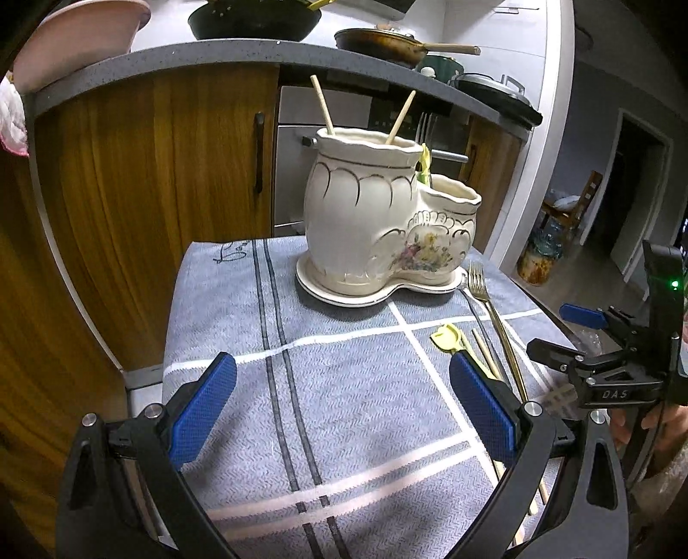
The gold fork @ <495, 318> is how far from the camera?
approximately 264 mm
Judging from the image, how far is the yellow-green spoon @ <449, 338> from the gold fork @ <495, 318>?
approximately 81 mm
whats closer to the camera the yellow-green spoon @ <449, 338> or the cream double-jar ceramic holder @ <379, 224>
the cream double-jar ceramic holder
